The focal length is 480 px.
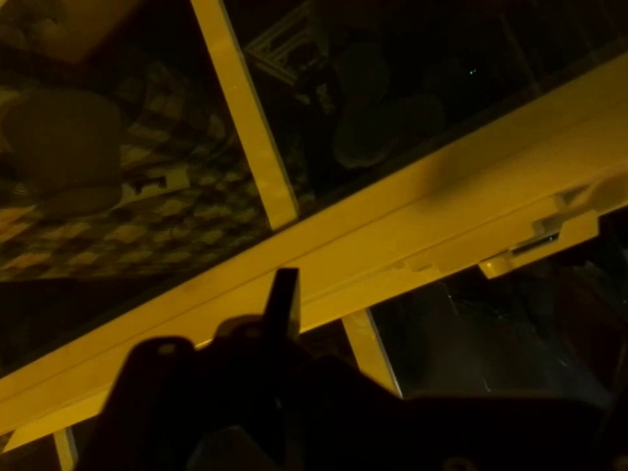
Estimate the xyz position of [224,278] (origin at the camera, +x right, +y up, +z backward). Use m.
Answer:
(-0.042, -0.020, -0.228)

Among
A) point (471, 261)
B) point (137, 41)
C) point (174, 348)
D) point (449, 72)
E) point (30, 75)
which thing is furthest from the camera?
point (30, 75)

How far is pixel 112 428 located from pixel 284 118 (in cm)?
17.5

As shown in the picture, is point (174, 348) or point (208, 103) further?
point (208, 103)

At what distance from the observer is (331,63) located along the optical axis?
0.23 meters

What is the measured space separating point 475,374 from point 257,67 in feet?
0.62

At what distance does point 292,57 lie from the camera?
0.24 m

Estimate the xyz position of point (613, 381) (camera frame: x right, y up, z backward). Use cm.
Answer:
(8.0, -3.9, -12.5)

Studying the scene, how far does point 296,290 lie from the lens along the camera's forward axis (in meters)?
0.14

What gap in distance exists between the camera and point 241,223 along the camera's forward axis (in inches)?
9.79

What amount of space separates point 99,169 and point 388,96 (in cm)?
19.6

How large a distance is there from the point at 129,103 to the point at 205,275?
136 mm

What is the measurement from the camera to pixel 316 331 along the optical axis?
25.7cm

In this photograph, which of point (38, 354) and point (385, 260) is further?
point (38, 354)

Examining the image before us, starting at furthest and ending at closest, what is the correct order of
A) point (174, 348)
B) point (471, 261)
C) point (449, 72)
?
point (449, 72) → point (471, 261) → point (174, 348)

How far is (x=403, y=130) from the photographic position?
219 millimetres

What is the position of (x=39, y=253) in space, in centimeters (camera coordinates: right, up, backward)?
(-18.7, -1.2, -33.7)

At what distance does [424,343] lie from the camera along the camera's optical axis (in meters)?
0.24

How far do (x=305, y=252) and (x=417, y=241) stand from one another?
50 millimetres

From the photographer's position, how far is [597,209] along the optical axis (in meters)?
0.18

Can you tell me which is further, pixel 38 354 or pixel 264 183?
pixel 38 354

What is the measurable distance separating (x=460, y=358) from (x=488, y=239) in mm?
89

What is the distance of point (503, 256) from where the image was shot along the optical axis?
0.18 metres
